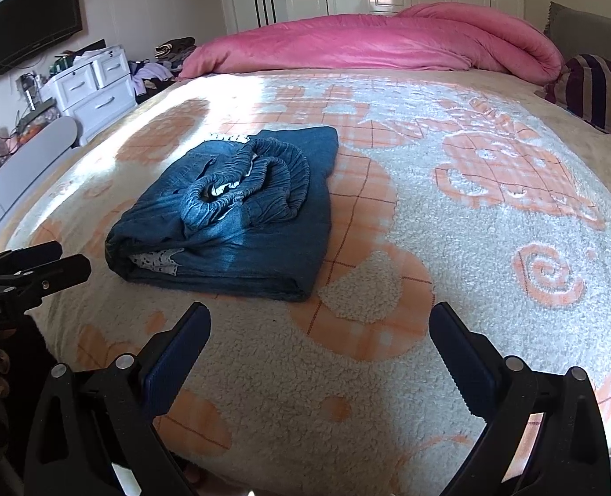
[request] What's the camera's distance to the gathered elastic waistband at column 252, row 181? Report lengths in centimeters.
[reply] Approximately 21.6 cm.
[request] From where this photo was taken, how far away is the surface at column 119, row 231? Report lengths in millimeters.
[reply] It's roughly 189 mm from the lens.
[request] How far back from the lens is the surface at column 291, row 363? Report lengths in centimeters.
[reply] It's roughly 15.1 cm from the lens.
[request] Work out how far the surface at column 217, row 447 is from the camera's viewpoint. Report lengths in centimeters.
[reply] About 11.7 cm.
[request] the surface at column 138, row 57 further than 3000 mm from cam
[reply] no
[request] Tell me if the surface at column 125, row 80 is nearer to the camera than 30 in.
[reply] no
